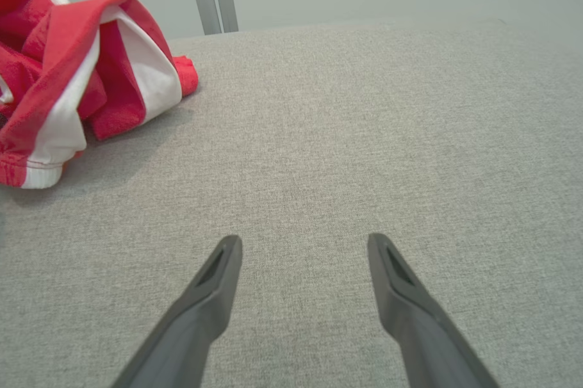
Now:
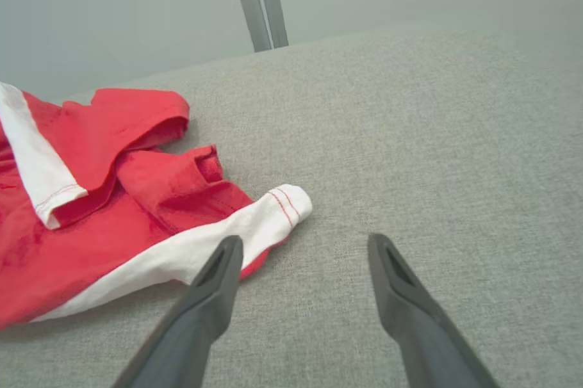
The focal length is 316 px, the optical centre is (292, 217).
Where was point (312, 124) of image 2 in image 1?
[248, 90]
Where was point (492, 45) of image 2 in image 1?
[408, 40]
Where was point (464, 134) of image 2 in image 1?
[374, 103]
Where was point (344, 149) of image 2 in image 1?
[273, 110]
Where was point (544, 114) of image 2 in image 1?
[439, 92]
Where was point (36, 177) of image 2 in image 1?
out of view
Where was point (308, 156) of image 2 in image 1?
[241, 114]
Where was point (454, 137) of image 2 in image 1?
[366, 105]
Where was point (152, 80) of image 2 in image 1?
hidden
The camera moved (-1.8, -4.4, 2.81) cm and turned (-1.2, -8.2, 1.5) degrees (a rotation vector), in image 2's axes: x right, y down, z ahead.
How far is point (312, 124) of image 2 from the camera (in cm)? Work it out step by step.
Same point in image 1: (248, 90)
Lens distortion: small
Without the rotation = (248, 90) rotated by (1.2, 8.2, -1.5) degrees = (290, 84)
Shift in y = 84 - 124 = -40 px
Pixels from centre = 84 - 217 = -133 px
Depth = (focal length * move down - pixels from centre * move ahead) / shift = (316 * (-4.4) - (-133) * 2.81) / (-40) = (-1390.4 - (-373.73)) / (-40) = -1016.67 / (-40) = 25.4 cm
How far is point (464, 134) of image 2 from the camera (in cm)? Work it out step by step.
Same point in image 1: (374, 103)
Lens distortion: small
Without the rotation = (374, 103) rotated by (1.2, 8.2, -1.5) degrees = (422, 87)
Shift in y = 87 - 134 = -47 px
Pixels from centre = 87 - 217 = -130 px
Depth = (focal length * move down - pixels from centre * move ahead) / shift = (316 * (-4.4) - (-130) * 2.81) / (-47) = (-1390.4 - (-365.3)) / (-47) = -1025.1 / (-47) = 21.8 cm
